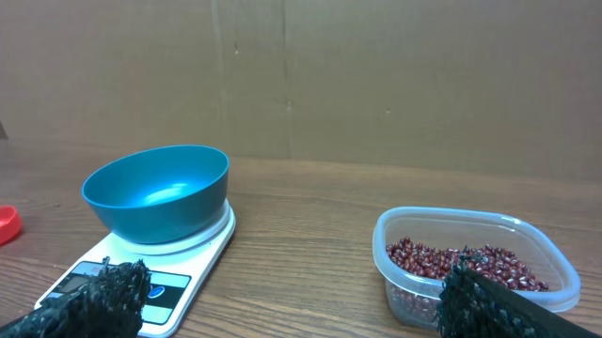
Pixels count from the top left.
the blue bowl seen at column 153, row 193 offset left or right	left 20.9 cm
the white scale seen at column 179, row 261 lateral side	left
